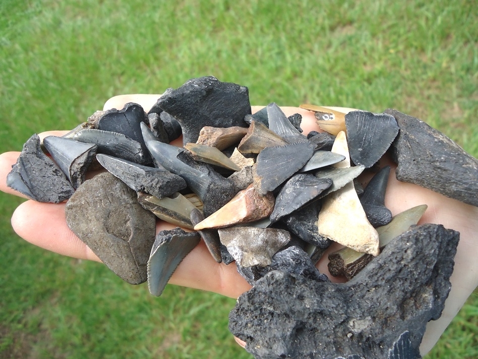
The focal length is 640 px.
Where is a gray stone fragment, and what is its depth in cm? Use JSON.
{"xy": [113, 225], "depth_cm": 22.2}
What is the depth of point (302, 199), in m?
0.208
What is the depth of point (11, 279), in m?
0.311
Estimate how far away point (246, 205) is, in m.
0.213
